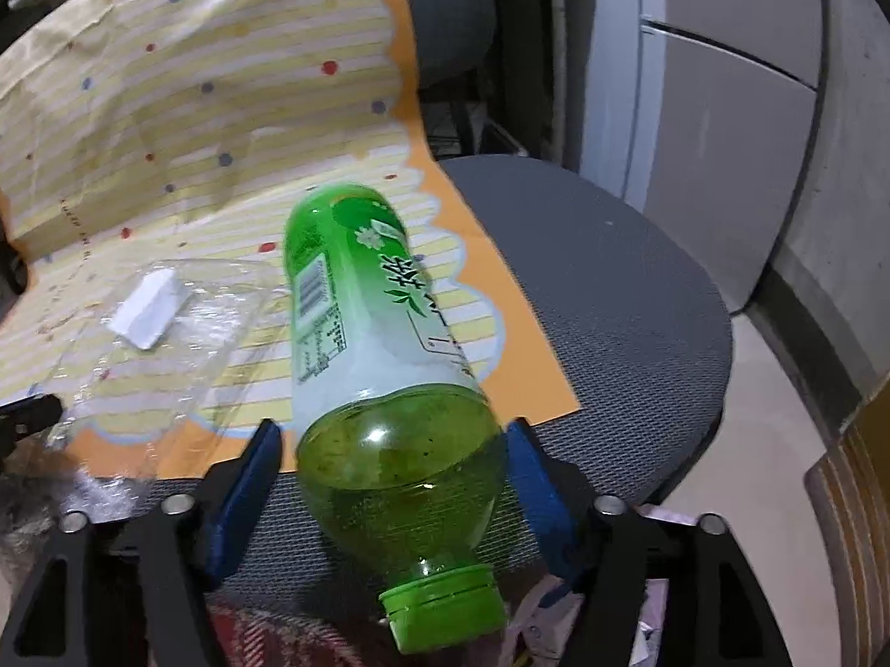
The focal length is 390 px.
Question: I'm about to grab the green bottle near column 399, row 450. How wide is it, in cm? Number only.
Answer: 5.7

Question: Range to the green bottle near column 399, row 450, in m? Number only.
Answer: 0.095

